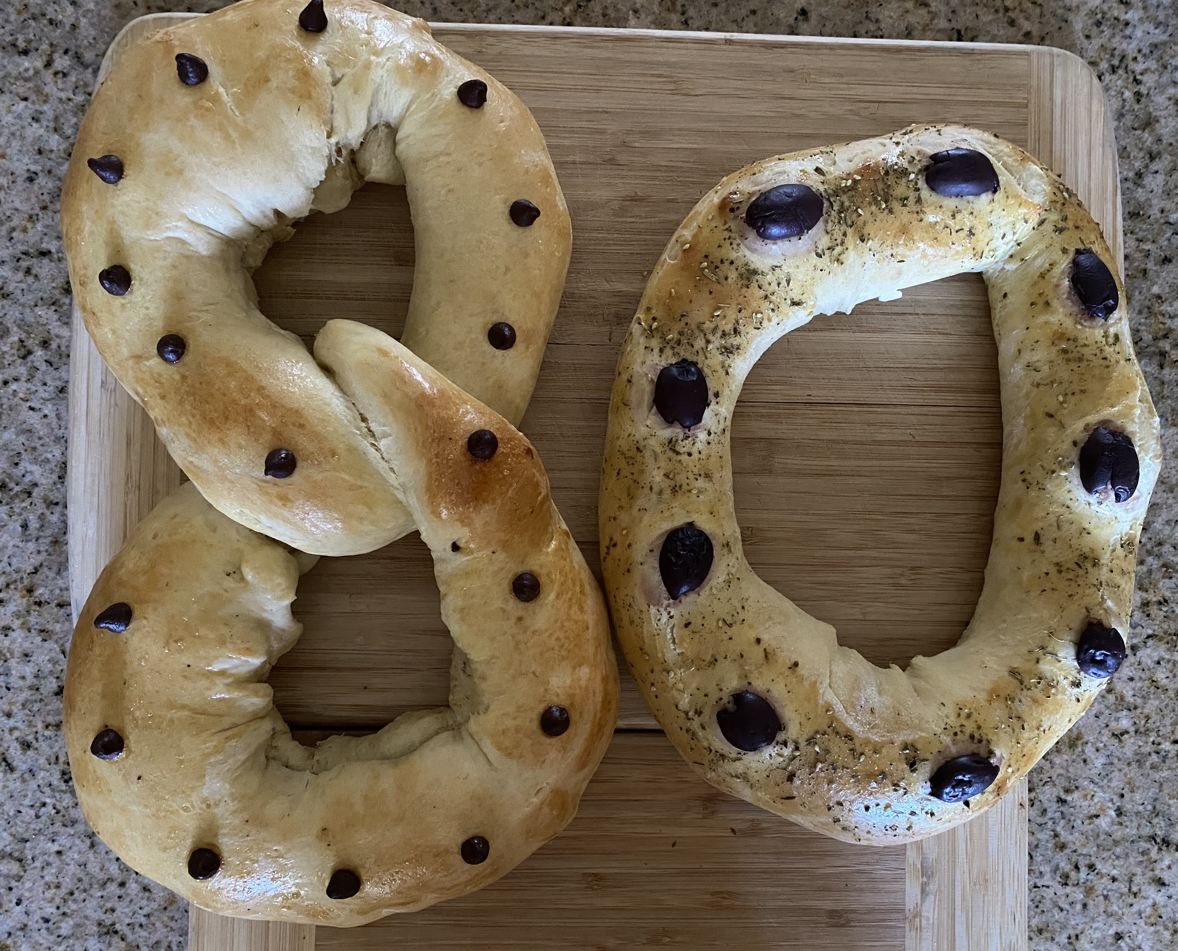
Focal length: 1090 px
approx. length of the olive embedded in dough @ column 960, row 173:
1 inch
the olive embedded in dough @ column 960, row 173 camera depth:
14 inches
